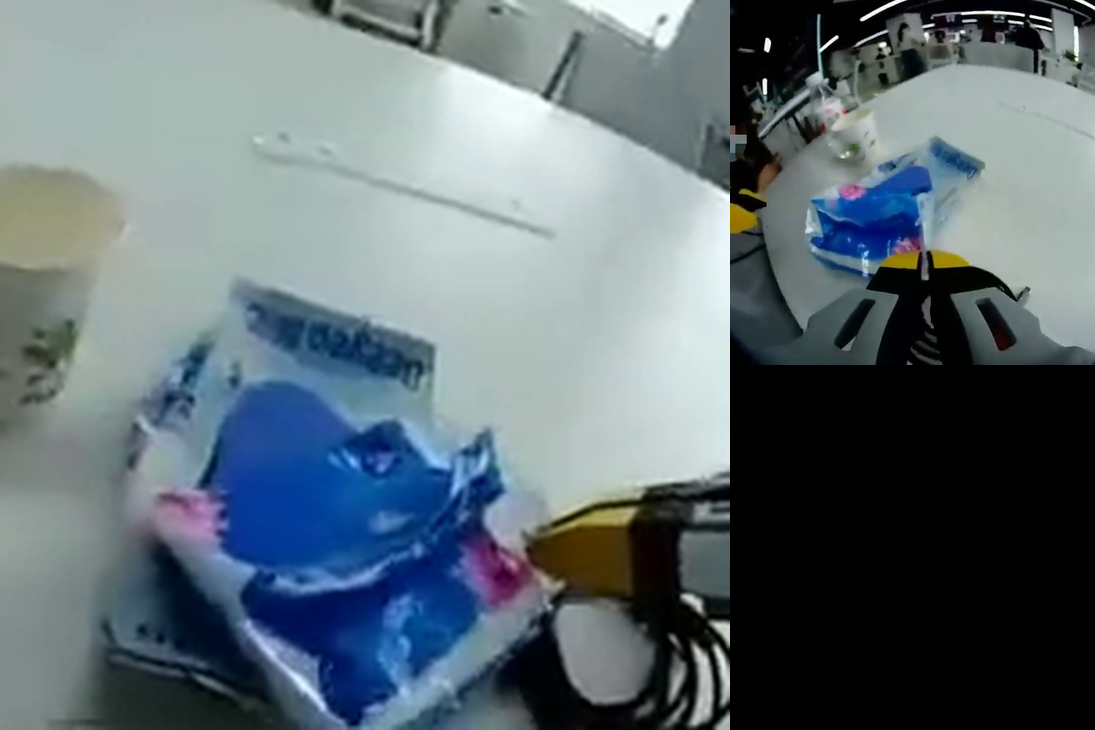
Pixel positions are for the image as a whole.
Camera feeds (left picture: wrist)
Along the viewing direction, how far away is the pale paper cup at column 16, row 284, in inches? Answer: approx. 8.2 in
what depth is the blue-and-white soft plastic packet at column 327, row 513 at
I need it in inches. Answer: approx. 10.0 in
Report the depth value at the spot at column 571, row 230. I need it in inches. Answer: approx. 28.3 in
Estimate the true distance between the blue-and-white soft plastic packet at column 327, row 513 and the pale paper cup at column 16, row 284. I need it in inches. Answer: approx. 5.0 in
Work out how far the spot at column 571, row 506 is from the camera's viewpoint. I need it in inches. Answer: approx. 14.5 in
